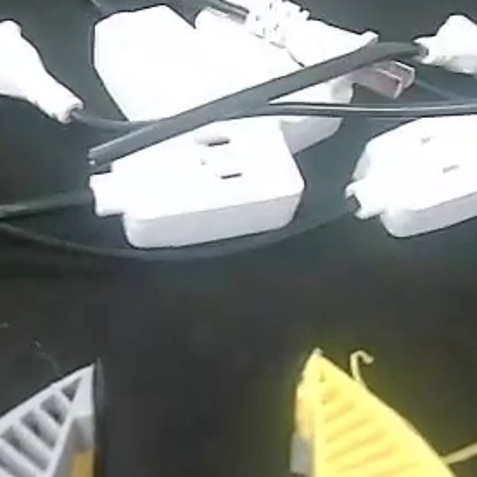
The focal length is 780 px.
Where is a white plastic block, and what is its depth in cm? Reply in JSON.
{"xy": [432, 173], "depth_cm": 22.7}
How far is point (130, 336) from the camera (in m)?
0.203
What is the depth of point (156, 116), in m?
0.229
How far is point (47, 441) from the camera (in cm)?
10.8
